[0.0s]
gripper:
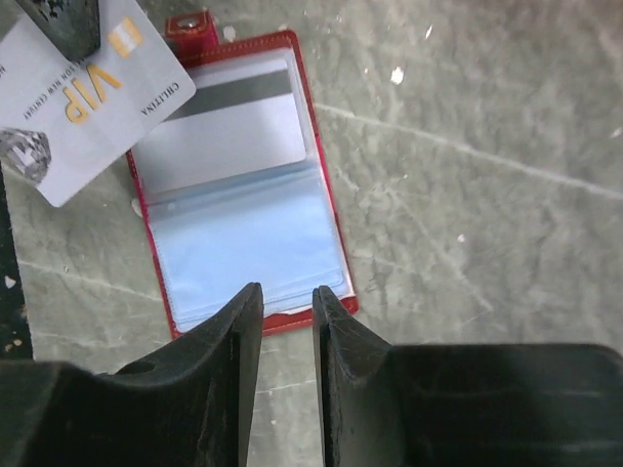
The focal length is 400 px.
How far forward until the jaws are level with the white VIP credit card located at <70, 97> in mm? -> 50 mm forward.
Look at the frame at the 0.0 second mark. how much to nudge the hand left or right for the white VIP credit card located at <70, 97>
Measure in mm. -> Approximately 81 mm left.
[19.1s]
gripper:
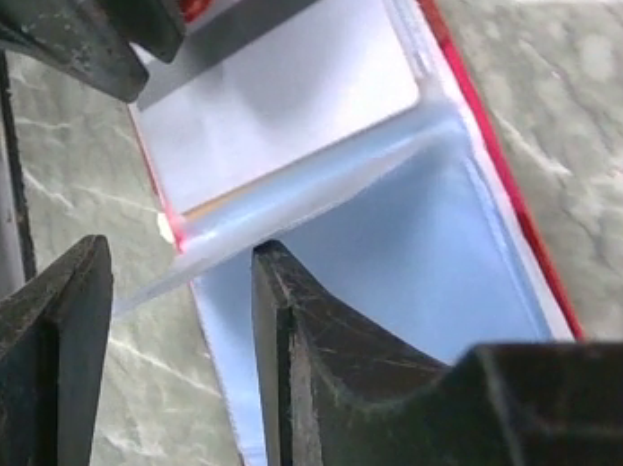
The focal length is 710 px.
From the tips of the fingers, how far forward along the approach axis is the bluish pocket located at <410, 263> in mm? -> 11 mm forward.
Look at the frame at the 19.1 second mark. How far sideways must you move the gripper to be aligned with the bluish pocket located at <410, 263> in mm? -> About 53 mm right, I think.
